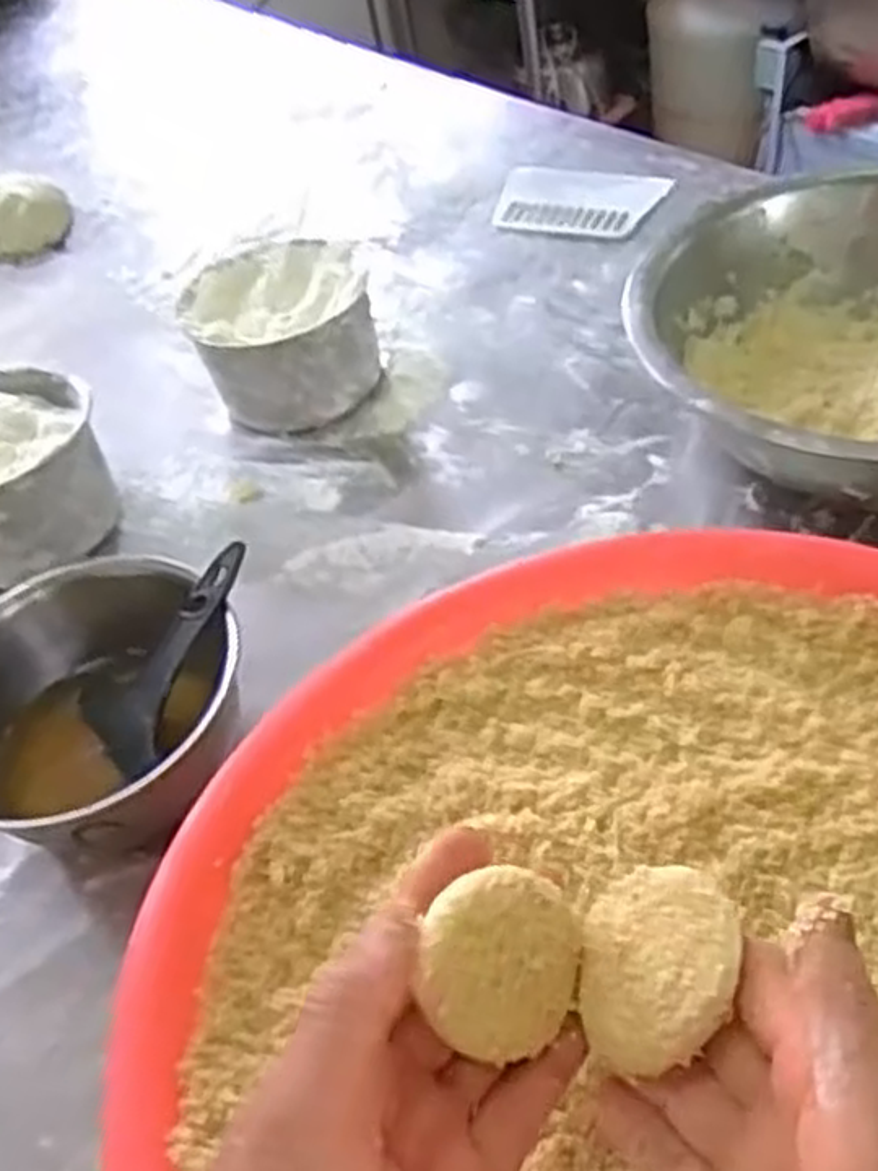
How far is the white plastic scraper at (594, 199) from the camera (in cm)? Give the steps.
Edges: (500, 192), (656, 207)
Real size: about 15.1 cm
Apparent size = sqrt((656 - 500)^2 + (207 - 192)^2) = 157 px
Focal length: about 1140 px
Distance from the camera = focal length * real size / apparent size = 1140 * 15.1 / 157 = 109.6 cm
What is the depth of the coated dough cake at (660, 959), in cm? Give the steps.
Edges: (660, 866), (660, 1076)
Real size: about 6.7 cm
Apparent size = 1076 - 866 = 210 px
Distance from the camera = focal length * real size / apparent size = 1140 * 6.7 / 210 = 36.4 cm
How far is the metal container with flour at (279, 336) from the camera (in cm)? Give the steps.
Edges: (185, 334), (376, 334)
Real size: about 15.2 cm
Apparent size = 376 - 185 = 191 px
Distance from the camera = focal length * real size / apparent size = 1140 * 15.2 / 191 = 90.7 cm
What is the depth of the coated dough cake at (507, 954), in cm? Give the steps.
Edges: (498, 864), (498, 1067)
Real size: about 6.5 cm
Apparent size = 1067 - 864 = 203 px
Distance from the camera = focal length * real size / apparent size = 1140 * 6.5 / 203 = 36.5 cm
